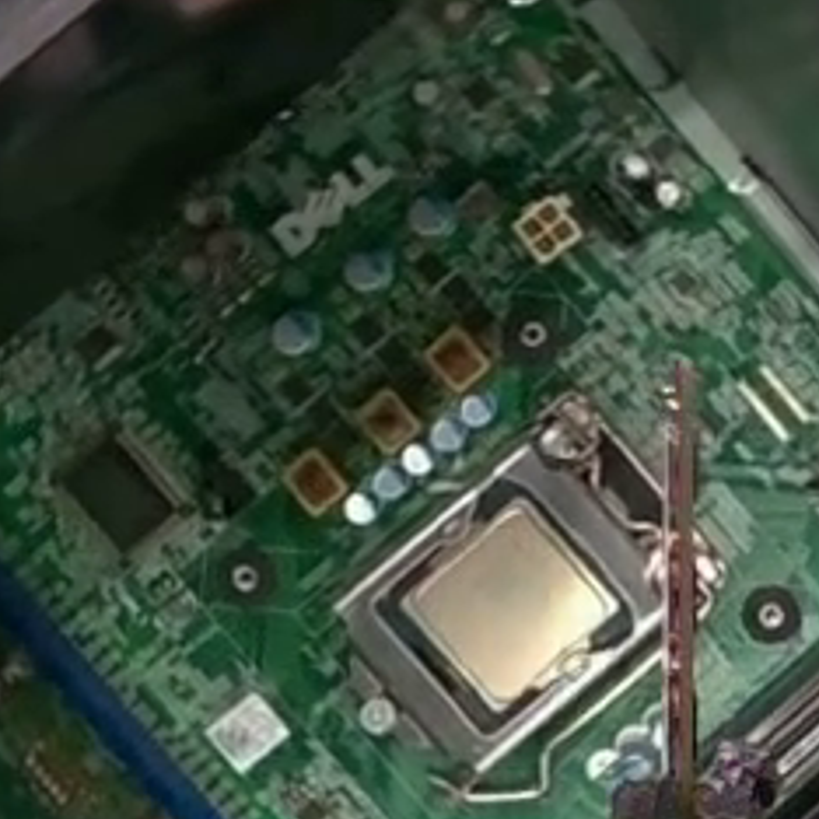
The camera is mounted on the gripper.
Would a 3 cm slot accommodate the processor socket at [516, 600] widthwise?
No
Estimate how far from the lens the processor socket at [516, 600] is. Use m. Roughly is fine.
0.27 m
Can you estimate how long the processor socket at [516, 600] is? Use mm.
65 mm
